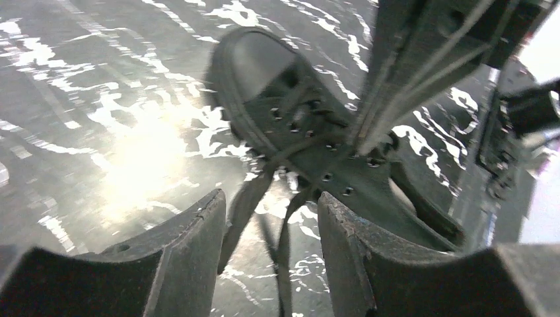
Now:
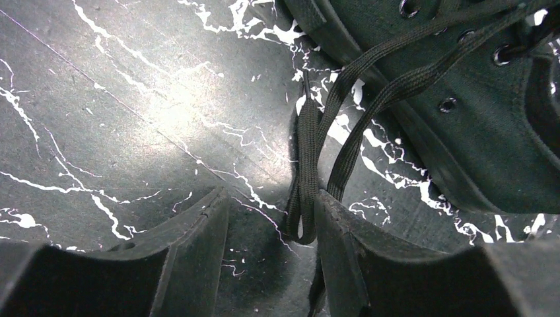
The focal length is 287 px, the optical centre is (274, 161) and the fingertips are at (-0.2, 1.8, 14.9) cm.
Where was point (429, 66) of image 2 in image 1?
[330, 167]
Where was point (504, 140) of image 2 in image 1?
[387, 211]
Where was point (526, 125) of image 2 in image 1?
[397, 201]
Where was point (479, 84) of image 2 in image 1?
[363, 178]
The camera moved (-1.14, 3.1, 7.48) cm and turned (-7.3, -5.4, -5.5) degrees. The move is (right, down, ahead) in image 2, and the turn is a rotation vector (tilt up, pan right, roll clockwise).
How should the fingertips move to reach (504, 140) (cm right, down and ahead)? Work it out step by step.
Same point in image 1: (387, 211)
Lens distortion: small
Corrected for the turn = (387, 211) rotated by (7.3, 5.4, 5.5) degrees = (414, 187)
Shift in x = 414 - 504 = -90 px
Pixels from centre = 414 - 274 = 140 px
Depth = (focal length × move right - pixels from centre × move ahead) / shift = (287 × (-1.14) - 140 × 7.48) / (-90) = (-327.18 - 1047.2) / (-90) = -1374.38 / (-90) = 15.3 cm
Right of the camera ≈ 12.5 cm
Down from the camera ≈ -1.1 cm
From the fingertips = (right, down, depth) - fingertips = (12.5, -1.1, 15.3) - (-0.2, 1.8, 14.9) = (12.7, -2.9, 0.4) cm
If I closed now, would that point be between the fingertips? no
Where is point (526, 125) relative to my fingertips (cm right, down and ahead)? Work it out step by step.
Same point in image 1: (397, 201)
Lens distortion: small
Corrected for the turn = (397, 201) rotated by (7.3, 5.4, 5.5) degrees = (426, 178)
Shift in x = 426 - 526 = -100 px
Pixels from centre = 426 - 274 = 152 px
Depth = (focal length × move right - pixels from centre × move ahead) / shift = (287 × (-1.14) - 152 × 7.48) / (-100) = (-327.18 - 1136.96) / (-100) = -1464.14 / (-100) = 14.6 cm
Right of the camera ≈ 13.0 cm
Down from the camera ≈ -1.9 cm
From the fingertips = (right, down, depth) - fingertips = (13.0, -1.9, 14.6) - (-0.2, 1.8, 14.9) = (13.2, -3.7, -0.3) cm
If I closed now, would that point be between the fingertips? no
